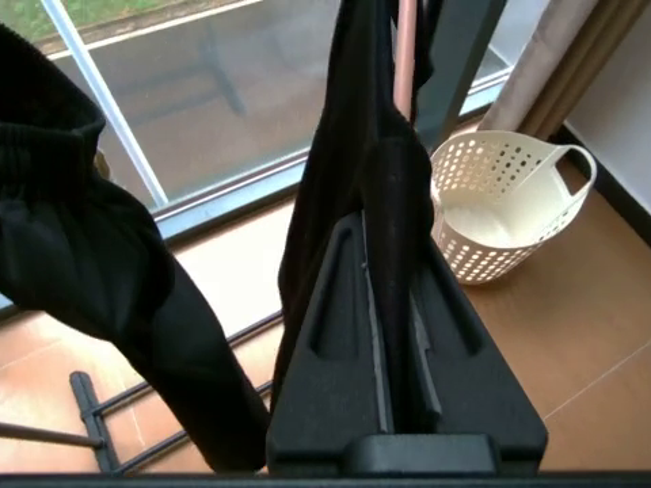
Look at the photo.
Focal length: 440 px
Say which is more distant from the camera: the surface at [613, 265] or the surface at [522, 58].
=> The surface at [613, 265].
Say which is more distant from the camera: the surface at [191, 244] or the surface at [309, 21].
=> The surface at [191, 244].
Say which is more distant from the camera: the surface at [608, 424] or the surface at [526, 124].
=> The surface at [526, 124].
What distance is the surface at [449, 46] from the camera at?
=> About 119.8 centimeters.
